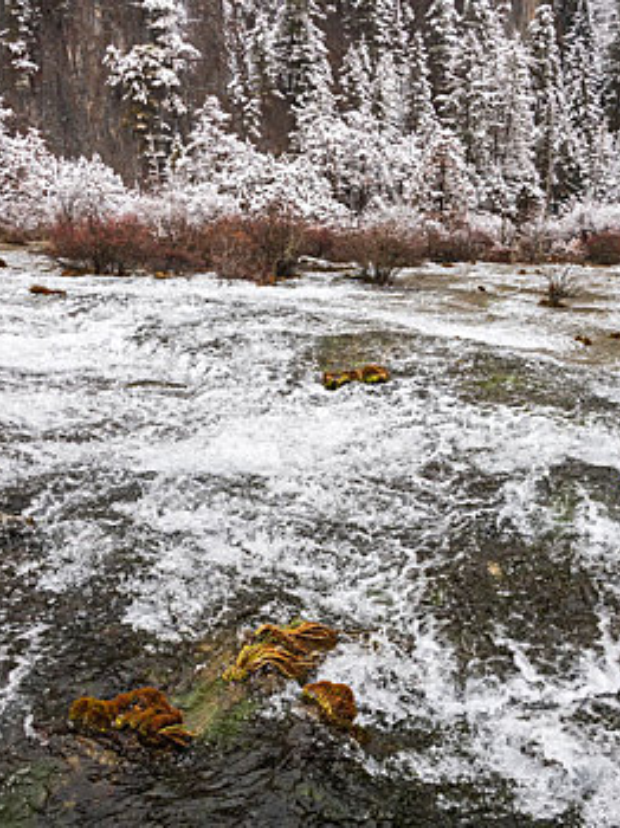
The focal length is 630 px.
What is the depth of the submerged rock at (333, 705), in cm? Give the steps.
Edge pixels: (302, 699), (355, 699)
Actual size ≈ 22.5 cm
Size in pixels = 355 - 302 = 53 px
Depth = focal length × actual size / size in pixels = 630 × 22.5 / 53 = 267.5 cm
